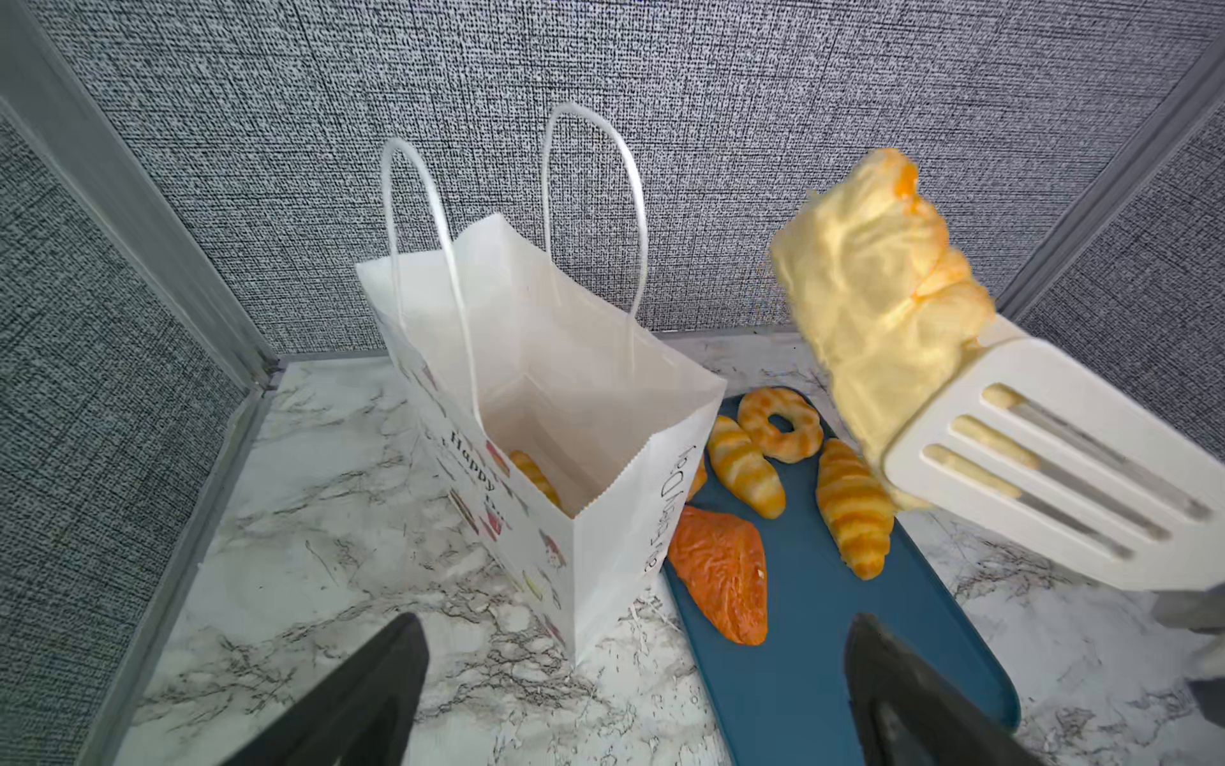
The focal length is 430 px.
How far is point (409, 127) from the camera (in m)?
0.43
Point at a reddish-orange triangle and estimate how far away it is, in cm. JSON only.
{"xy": [723, 576], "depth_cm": 39.0}
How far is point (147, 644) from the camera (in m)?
0.40
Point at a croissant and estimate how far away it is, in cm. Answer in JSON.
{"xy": [855, 508], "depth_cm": 44.3}
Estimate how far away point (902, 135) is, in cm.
53.5
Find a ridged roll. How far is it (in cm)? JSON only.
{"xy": [745, 474], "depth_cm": 46.6}
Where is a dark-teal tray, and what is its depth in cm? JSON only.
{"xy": [795, 662], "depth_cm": 38.8}
